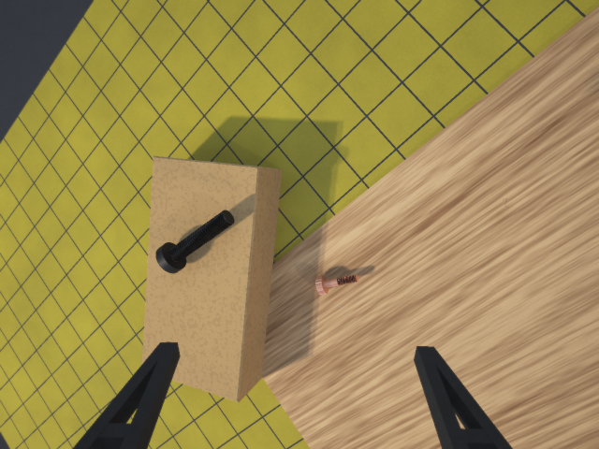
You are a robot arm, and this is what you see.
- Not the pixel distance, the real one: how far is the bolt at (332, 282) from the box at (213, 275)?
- 6.0 centimetres
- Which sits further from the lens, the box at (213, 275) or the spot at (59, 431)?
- the spot at (59, 431)
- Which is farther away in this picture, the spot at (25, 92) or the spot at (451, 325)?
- the spot at (25, 92)
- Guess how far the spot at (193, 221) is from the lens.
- 19.2 centimetres
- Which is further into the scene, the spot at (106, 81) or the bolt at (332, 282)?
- the spot at (106, 81)
